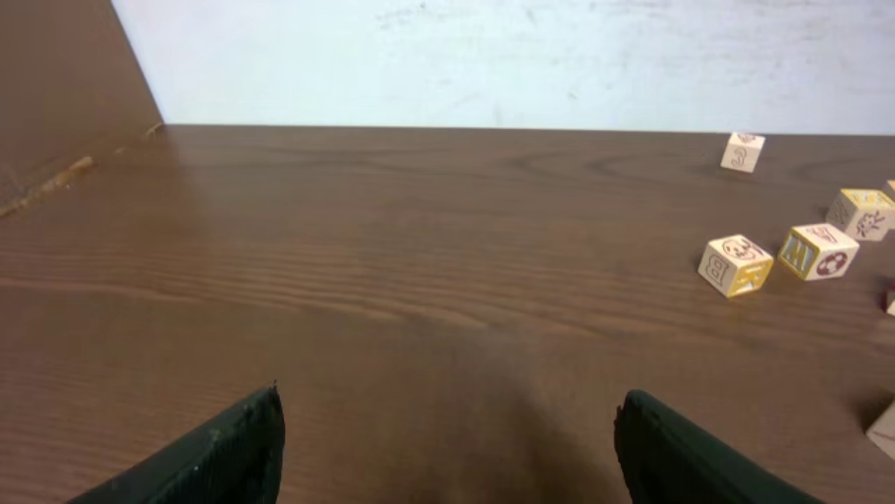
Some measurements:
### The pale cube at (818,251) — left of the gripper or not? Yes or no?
No

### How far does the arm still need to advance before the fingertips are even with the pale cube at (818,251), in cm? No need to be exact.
21 centimetres

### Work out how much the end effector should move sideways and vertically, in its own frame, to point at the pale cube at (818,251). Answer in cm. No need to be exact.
Right by 26 centimetres, down by 7 centimetres

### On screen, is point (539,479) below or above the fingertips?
Below

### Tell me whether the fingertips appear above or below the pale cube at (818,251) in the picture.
Below

